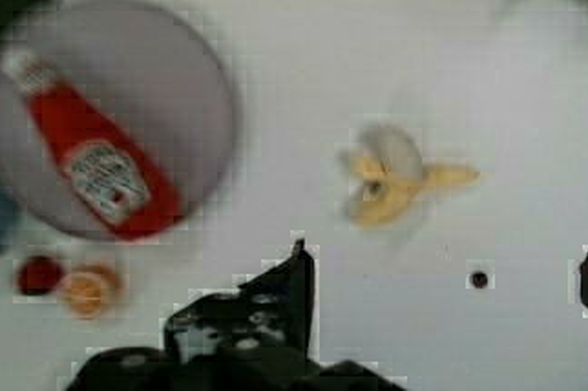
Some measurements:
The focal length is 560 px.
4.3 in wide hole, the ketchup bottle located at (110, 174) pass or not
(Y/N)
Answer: Y
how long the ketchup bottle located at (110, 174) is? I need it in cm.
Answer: close to 21.2 cm
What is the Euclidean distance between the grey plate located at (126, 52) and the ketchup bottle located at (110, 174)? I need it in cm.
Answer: Just about 13.1 cm.
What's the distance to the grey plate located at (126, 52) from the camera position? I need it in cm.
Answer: Estimated at 54.9 cm.
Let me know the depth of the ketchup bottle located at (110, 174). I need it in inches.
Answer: Estimated at 19.4 in.
